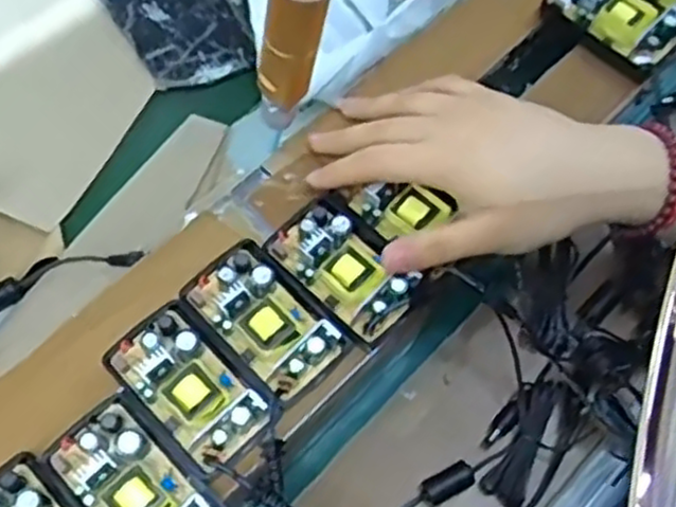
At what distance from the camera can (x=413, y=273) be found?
15.18 inches

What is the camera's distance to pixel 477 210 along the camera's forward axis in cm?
37.9

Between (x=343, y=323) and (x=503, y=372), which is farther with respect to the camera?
(x=503, y=372)

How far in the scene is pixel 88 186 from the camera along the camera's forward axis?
0.495 m

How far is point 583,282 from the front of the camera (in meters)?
0.496

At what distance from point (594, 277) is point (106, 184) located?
320 millimetres

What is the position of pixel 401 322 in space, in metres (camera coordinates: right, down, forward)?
(0.032, 0.035, 0.390)

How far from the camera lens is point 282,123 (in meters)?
0.409

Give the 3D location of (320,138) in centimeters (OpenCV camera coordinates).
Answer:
(-1.0, -6.6, 43.8)

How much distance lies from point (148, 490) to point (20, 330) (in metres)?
0.149

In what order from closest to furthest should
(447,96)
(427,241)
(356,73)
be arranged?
(427,241)
(447,96)
(356,73)

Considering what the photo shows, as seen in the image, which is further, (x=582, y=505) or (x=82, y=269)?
(x=82, y=269)

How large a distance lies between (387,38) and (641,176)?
17.5 cm

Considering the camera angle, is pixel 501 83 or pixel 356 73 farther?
pixel 501 83

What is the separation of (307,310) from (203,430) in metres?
0.079

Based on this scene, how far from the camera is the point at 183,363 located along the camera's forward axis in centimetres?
36.5

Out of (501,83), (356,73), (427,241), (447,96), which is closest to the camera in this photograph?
(427,241)

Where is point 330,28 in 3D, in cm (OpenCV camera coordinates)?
(-0.5, -15.3, 52.3)

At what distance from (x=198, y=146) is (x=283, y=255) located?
0.129 meters

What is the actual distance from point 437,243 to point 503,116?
76mm

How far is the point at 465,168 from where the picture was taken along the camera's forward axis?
0.372 metres

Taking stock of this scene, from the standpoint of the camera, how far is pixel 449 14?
0.542m

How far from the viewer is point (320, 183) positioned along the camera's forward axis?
16.33 inches
